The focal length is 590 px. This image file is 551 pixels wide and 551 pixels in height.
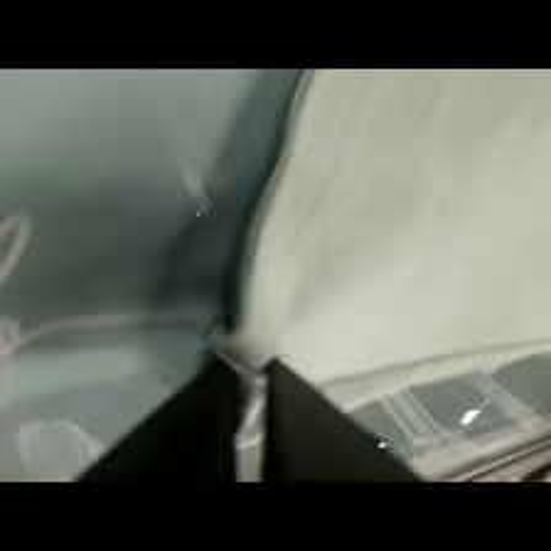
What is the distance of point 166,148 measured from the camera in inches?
4.77

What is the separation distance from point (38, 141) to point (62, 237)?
0.077ft

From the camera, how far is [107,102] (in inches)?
4.24

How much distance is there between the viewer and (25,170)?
110mm

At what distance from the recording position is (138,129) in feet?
0.38

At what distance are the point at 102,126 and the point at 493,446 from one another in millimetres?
417

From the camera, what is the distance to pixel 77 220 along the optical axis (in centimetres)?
12.3

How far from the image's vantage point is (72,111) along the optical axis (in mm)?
106

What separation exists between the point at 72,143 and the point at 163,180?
2.2 centimetres

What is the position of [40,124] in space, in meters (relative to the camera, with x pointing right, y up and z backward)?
(-0.038, 0.029, -0.105)

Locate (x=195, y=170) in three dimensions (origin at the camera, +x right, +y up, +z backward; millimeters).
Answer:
(-13, 25, -129)

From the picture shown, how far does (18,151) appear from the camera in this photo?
10.6 centimetres

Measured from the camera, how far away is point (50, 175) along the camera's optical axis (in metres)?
0.11

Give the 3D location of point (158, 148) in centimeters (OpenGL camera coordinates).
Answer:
(-2.0, 2.8, -12.0)

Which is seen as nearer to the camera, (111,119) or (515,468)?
(111,119)

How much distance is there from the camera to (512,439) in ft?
1.49
